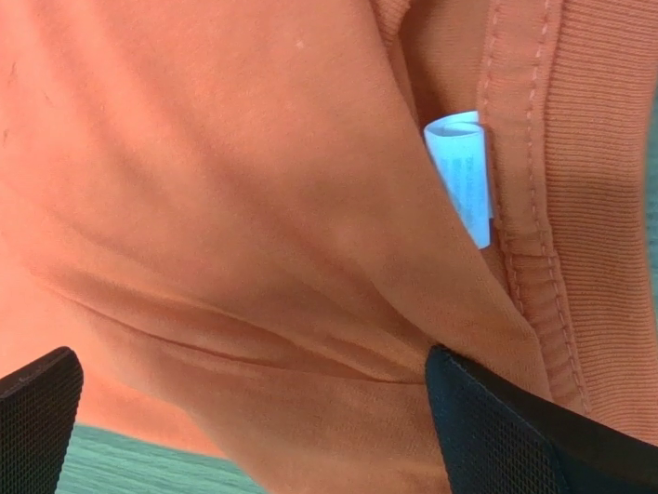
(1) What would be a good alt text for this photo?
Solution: Two dark gripper fingers reach over a rumpled orange garment with a small pale label beside its ribbed edge.
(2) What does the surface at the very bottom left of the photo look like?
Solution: Green with a streaky texture
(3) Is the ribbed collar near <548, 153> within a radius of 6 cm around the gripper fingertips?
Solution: no
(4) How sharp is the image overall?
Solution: Slightly soft and grainy
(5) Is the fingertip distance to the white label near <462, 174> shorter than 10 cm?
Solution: yes
